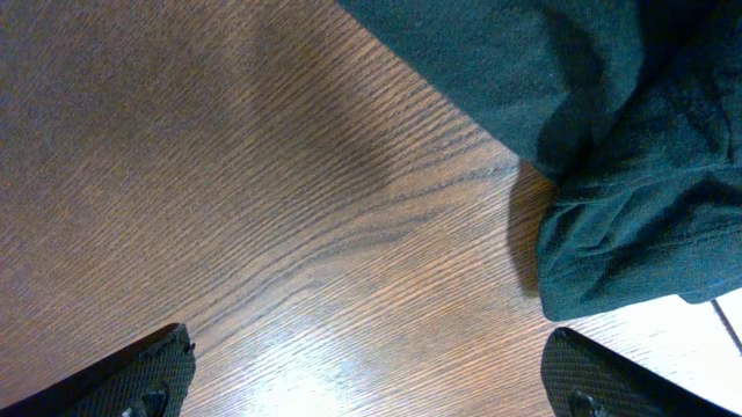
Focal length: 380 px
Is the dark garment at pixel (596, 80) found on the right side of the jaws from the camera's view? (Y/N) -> Y.
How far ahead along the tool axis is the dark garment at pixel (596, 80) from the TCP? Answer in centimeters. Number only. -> 4.9
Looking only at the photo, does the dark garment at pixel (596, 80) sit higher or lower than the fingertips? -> Higher.
